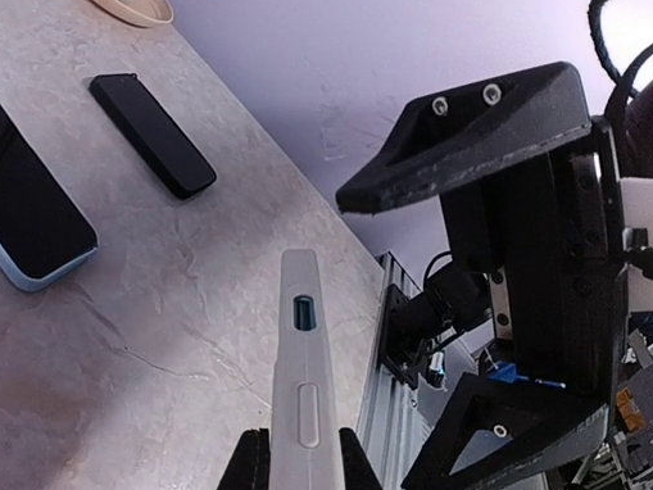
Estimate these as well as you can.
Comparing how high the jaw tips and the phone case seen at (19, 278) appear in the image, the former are lower.
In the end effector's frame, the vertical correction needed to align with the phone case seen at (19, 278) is 3.6 centimetres down.
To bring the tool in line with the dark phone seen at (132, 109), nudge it left.
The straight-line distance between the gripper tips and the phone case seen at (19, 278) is 19.4 centimetres.
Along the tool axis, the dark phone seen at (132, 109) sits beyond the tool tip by 35.3 centimetres.
